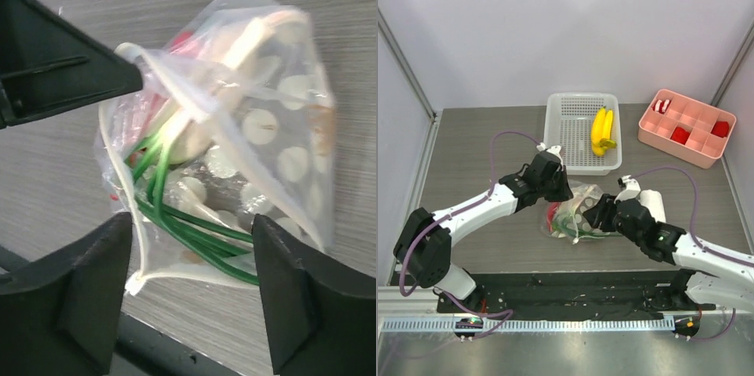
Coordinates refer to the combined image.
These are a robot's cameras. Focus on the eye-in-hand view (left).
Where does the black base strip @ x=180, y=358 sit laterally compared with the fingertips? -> 13 mm left
